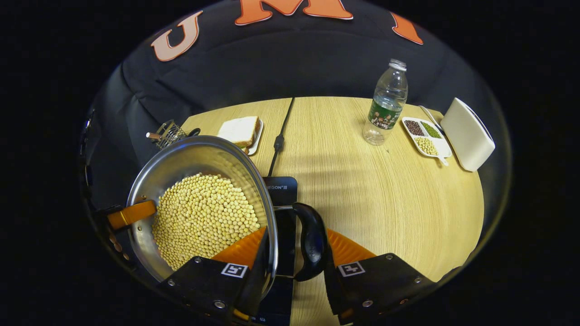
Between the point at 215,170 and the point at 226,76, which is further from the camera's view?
the point at 226,76

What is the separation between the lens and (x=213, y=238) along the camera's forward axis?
0.157m

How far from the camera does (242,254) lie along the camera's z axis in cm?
8.3

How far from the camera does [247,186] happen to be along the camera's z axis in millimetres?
182

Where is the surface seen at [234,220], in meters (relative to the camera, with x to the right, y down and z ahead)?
(-0.075, 0.081, 0.171)

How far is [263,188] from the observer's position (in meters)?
0.122

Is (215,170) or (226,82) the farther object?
(226,82)

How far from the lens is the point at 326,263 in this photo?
0.075 metres

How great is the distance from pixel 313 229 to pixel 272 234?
0.035 m

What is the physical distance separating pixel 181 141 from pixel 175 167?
0.065 metres

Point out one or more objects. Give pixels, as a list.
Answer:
- water bottle (385, 106)
- white box (467, 133)
- black cable (278, 144)
- plate (258, 138)
- cooktop (280, 190)
- wooden table (385, 203)

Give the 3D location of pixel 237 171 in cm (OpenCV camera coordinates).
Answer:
(-6.9, 0.7, 17.9)

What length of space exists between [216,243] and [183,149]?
16.7 centimetres

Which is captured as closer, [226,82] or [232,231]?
[232,231]

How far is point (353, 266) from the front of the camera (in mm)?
60

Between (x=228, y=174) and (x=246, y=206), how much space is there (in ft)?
0.198

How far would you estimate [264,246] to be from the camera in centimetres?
9.5

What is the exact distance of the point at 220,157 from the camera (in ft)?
0.593
